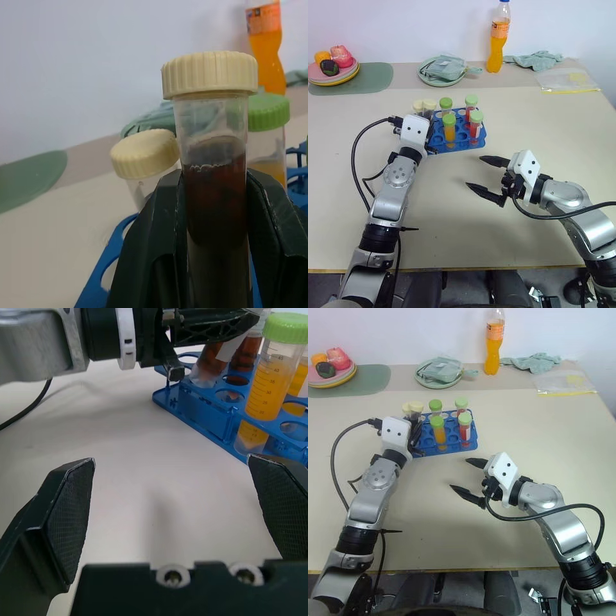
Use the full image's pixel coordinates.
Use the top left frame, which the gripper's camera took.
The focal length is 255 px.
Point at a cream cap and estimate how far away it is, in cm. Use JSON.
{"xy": [209, 74], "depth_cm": 7.1}
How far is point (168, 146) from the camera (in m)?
0.115
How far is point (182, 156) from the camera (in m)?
0.088
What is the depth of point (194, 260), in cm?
9.0
